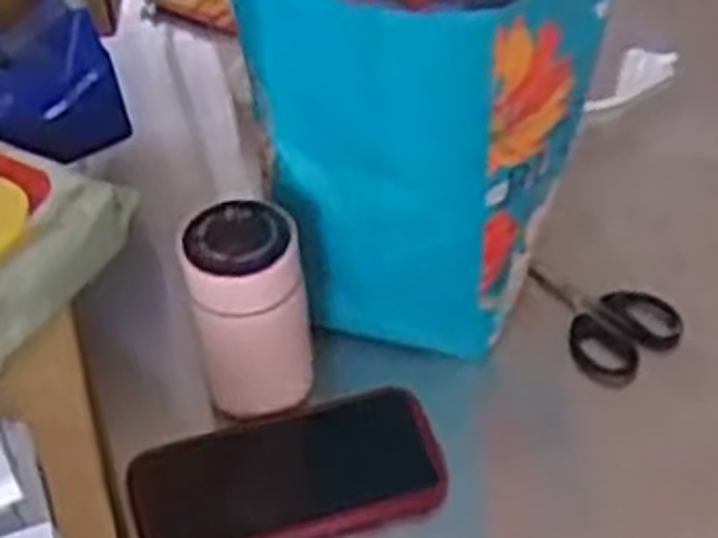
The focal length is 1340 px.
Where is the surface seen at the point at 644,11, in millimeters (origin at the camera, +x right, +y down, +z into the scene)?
(255, -230, 1188)

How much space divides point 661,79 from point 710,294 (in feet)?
0.789

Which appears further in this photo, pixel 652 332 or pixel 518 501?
pixel 652 332

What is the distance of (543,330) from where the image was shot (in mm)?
856

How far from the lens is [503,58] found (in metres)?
0.678

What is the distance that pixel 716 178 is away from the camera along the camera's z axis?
0.999 metres

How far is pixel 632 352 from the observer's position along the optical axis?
818 millimetres

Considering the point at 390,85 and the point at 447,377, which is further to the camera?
the point at 447,377

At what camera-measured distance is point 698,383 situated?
810 mm

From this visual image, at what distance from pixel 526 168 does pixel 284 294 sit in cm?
15.3

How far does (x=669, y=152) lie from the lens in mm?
995

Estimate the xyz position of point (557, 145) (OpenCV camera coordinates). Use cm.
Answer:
(11.5, -7.1, 76.8)

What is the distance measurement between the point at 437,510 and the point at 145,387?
0.772 ft

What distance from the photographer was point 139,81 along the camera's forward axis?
1.142 meters

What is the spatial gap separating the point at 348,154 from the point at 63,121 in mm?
228

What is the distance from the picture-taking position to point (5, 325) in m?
0.759

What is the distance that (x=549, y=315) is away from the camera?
0.857 meters

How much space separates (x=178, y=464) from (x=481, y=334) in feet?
0.654

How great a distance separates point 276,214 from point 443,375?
0.532 ft

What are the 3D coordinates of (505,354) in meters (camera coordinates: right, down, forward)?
(0.094, 0.055, 0.847)
